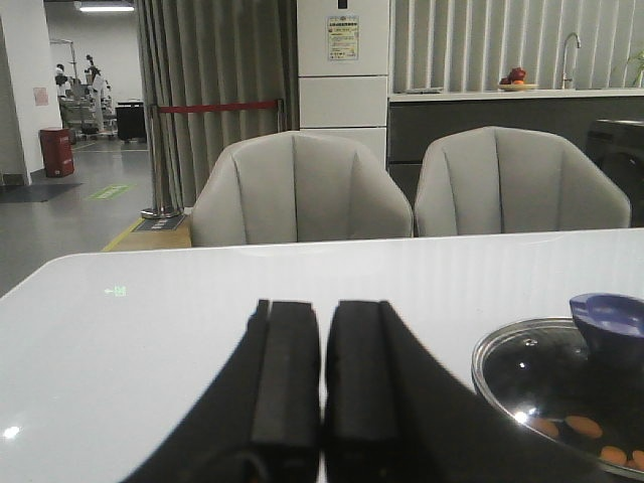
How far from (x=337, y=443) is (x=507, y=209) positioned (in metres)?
1.224

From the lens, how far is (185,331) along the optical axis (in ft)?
1.893

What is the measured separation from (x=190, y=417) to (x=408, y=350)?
41 millimetres

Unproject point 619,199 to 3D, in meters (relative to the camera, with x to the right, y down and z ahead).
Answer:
(0.656, -0.043, 1.102)

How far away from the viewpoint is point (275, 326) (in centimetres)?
10.3

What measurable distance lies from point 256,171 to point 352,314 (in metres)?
1.049

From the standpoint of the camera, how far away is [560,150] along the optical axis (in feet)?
3.906

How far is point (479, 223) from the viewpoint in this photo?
1.199 metres

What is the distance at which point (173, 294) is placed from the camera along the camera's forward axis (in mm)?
676

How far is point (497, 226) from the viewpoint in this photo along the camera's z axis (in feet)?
3.991

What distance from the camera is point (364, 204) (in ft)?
3.699

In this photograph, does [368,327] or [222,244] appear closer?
[368,327]

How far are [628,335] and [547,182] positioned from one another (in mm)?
978

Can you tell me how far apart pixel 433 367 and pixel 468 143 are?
1.197 m

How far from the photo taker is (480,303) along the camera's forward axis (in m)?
0.639

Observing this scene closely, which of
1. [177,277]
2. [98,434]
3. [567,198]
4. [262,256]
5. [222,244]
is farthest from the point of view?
[567,198]

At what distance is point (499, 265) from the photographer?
76.7 centimetres

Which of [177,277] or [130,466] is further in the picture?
[177,277]

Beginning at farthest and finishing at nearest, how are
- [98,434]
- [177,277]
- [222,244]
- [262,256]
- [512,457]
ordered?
[222,244]
[262,256]
[177,277]
[98,434]
[512,457]

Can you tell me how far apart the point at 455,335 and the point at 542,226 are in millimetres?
745

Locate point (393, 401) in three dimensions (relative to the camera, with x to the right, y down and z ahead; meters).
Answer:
(0.012, 0.032, 0.087)

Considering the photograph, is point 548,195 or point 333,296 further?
point 548,195

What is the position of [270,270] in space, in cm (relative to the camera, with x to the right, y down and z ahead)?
(-8.2, 7.9, 76.3)
